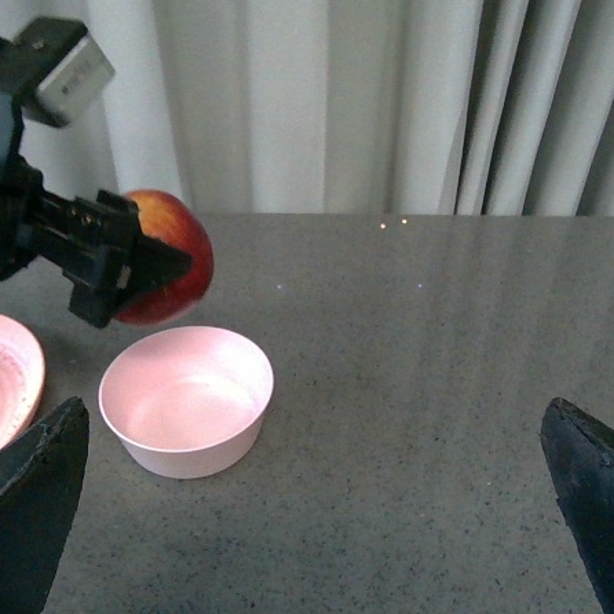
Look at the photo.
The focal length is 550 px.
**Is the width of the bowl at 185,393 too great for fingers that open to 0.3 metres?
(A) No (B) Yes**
(A) No

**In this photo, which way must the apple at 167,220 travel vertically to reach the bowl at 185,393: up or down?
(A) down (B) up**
(A) down

